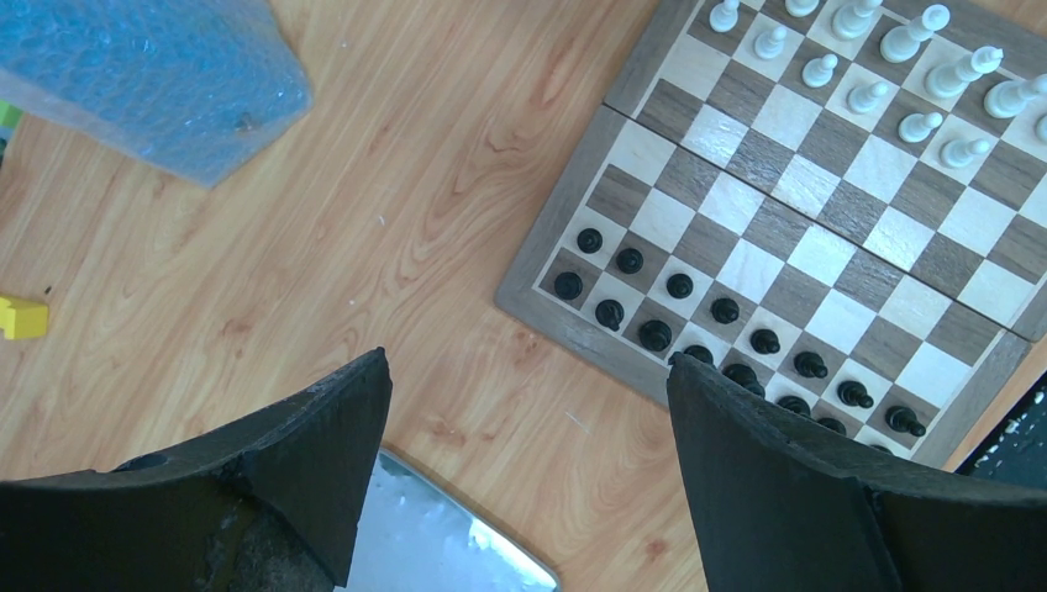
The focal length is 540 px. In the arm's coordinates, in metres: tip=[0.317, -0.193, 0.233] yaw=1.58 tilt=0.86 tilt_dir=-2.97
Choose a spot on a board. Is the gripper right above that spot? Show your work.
Board: pixel (725, 178)
Spot straight below the gripper: (584, 314)
Error right in the picture ~ 0.083 m
Error up in the picture ~ 0.085 m
Picture right, in the arm's axes = (cos(yaw), sin(yaw)) = (cos(1.58), sin(1.58)) = (-0.009, 1.000)
Picture up, in the arm's axes = (-sin(yaw), cos(yaw)) = (-1.000, -0.009)
Move = error right * picture right + error up * picture up = 0.083 * (-0.009, 1.000) + 0.085 * (-1.000, -0.009) = (-0.086, 0.082) m
Target = tip + move = (0.317, -0.193) + (-0.086, 0.082) = (0.231, -0.111) m
Length of the move = sqrt((-0.086)**2 + 0.082**2) = 0.119 m
Lined up (within 0.02 m)? 0.119 >= 0.02, so no
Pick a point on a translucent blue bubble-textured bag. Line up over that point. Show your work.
Translucent blue bubble-textured bag: pixel (168, 74)
Spot straight below the gripper: (584, 314)
Error right in the picture ~ -0.217 m
Error up in the picture ~ 0.130 m
Picture right, in the arm's axes = (cos(yaw), sin(yaw)) = (cos(1.58), sin(1.58)) = (-0.009, 1.000)
Picture up, in the arm's axes = (-sin(yaw), cos(yaw)) = (-1.000, -0.009)
Move = error right * picture right + error up * picture up = -0.217 * (-0.009, 1.000) + 0.130 * (-1.000, -0.009) = (-0.128, -0.218) m
Target = tip + move = (0.317, -0.193) + (-0.128, -0.218) = (0.189, -0.411) m
Length of the move = sqrt((-0.128)**2 + (-0.218)**2) = 0.253 m
Lined up before moving (within 0.02 m)? 0.253 >= 0.02, so no
